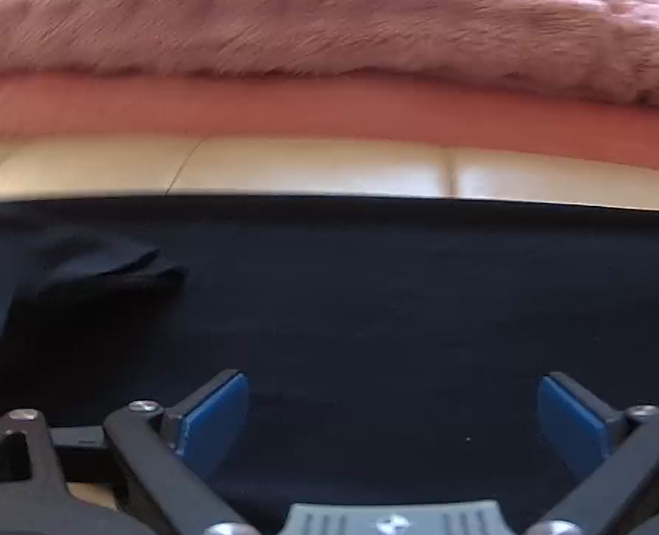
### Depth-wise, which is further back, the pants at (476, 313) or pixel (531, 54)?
pixel (531, 54)

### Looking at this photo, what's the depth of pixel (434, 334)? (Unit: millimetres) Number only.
251

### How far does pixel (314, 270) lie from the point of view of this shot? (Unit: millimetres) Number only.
289

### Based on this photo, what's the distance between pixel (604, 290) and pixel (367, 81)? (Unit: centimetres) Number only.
27.0

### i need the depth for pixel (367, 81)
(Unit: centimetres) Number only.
44.0

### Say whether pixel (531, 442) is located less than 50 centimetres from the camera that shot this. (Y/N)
Y

